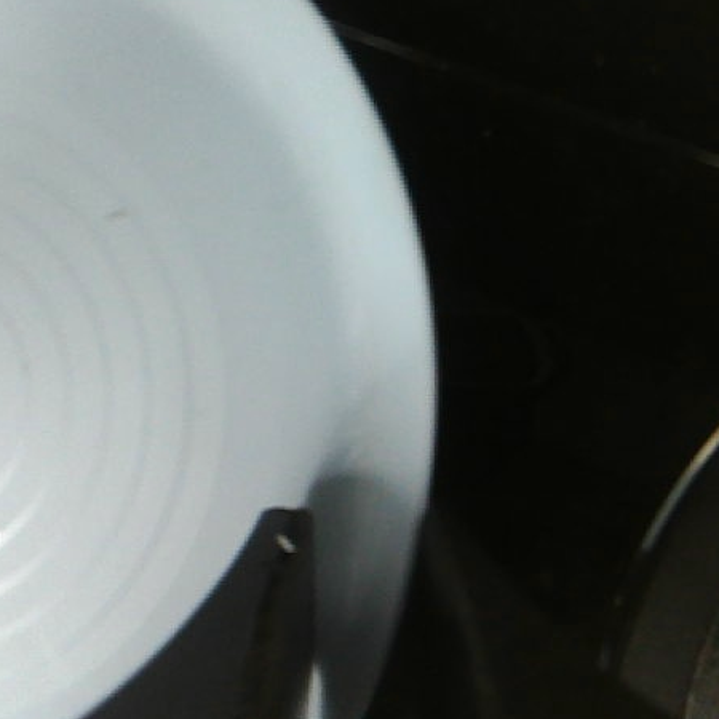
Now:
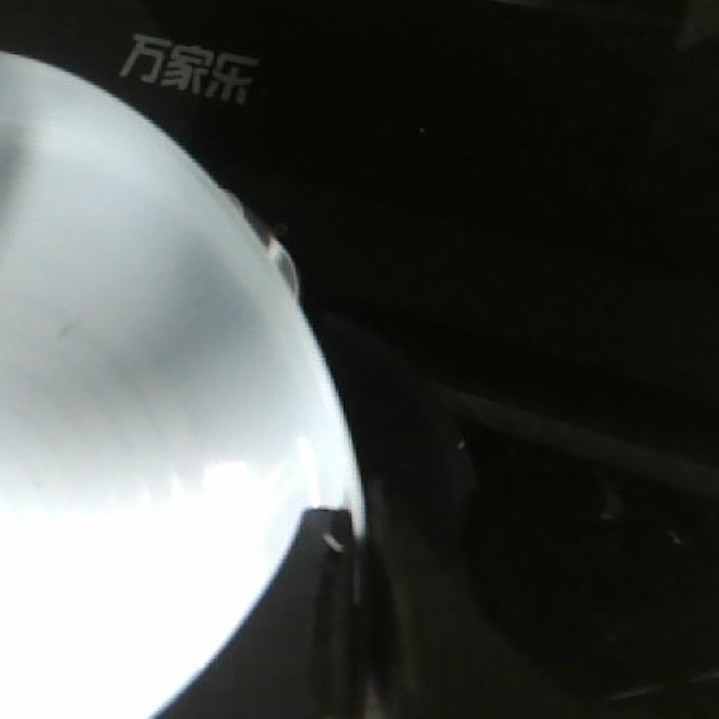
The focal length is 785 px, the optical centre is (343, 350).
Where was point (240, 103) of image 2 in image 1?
out of view
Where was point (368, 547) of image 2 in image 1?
on the gripper
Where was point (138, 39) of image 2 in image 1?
out of view
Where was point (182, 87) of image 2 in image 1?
out of view
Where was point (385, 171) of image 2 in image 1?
out of view
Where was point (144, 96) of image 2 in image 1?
out of view
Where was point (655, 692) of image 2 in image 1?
out of view
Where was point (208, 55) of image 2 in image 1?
out of view
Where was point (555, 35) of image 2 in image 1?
out of view
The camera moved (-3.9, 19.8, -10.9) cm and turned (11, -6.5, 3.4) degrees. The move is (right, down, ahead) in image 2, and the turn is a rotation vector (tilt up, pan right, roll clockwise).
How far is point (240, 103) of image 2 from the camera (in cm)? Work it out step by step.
Match in image 1: out of view, so can't triangulate
Depth ≈ 23.9 cm
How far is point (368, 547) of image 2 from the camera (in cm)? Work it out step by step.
Match in image 1: it moves with the camera, so can't triangulate
Depth ≈ 10.1 cm
